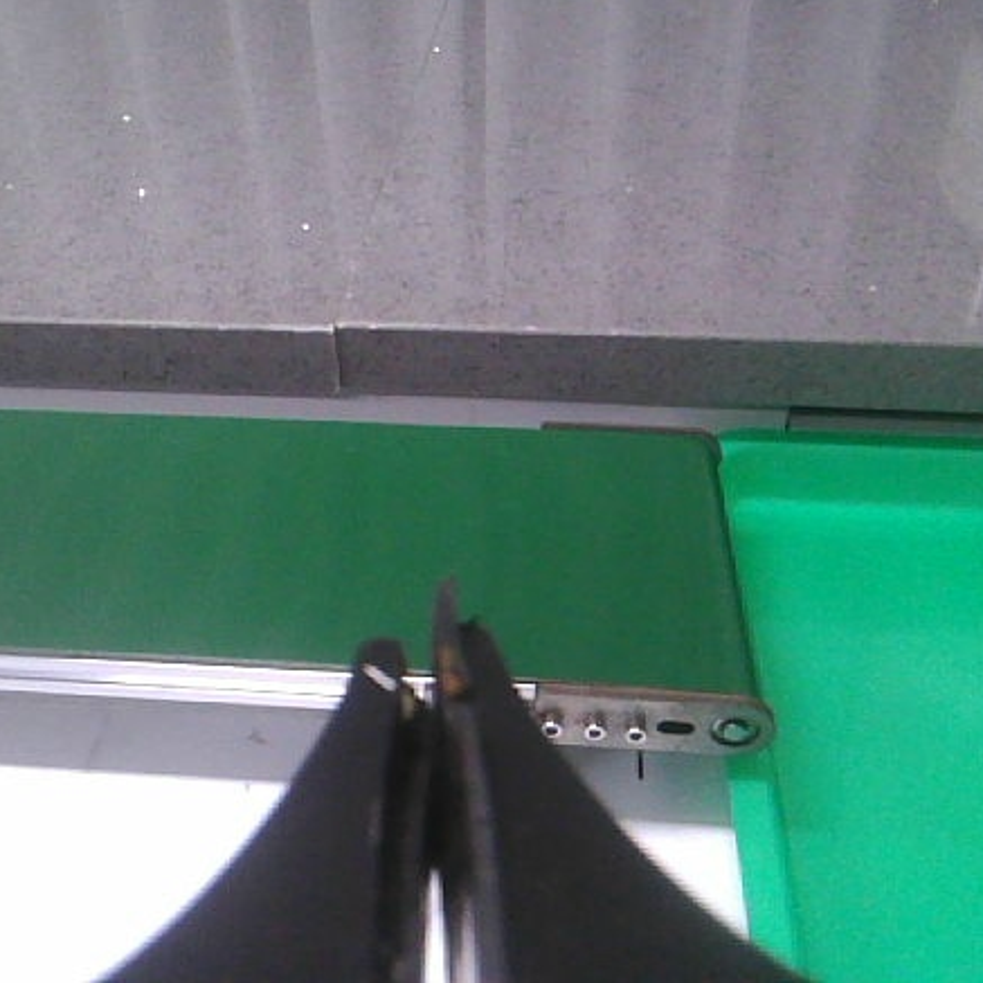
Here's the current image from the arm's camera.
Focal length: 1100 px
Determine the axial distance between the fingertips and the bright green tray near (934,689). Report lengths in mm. 302 millimeters.
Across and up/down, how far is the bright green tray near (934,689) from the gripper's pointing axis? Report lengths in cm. Right by 21.6 centimeters, down by 20.0 centimeters.
